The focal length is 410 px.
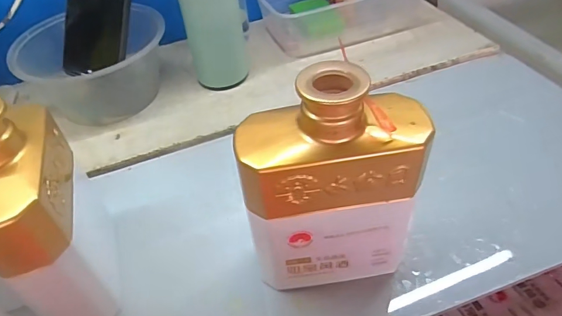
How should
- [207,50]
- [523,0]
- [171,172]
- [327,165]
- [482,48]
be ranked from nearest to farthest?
[327,165] → [171,172] → [207,50] → [482,48] → [523,0]

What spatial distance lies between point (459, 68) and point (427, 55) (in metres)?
0.04

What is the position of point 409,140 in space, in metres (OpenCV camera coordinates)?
(0.068, -0.009, 0.227)

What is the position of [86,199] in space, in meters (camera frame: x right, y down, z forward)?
(-0.181, 0.038, 0.375)

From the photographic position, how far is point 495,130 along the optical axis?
0.45m

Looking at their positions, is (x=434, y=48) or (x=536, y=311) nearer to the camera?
(x=536, y=311)

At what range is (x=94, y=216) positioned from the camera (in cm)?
36.3

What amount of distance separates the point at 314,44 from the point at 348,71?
335 millimetres

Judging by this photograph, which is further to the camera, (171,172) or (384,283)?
(171,172)

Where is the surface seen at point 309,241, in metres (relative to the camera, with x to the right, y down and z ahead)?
(0.018, 0.055, 0.273)

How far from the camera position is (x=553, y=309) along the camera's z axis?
0.42 metres

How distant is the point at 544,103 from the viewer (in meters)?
0.45

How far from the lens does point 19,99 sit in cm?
50.6

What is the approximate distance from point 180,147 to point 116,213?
95 millimetres

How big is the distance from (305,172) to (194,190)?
190mm

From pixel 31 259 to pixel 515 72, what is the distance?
50.8 cm

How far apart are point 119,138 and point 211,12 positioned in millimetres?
169

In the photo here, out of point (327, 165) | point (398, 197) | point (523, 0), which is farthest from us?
point (523, 0)

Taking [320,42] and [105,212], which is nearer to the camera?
[105,212]

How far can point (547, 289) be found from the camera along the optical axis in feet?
1.43

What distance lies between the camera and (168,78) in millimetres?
514

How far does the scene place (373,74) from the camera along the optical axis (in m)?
0.49

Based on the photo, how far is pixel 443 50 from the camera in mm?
518
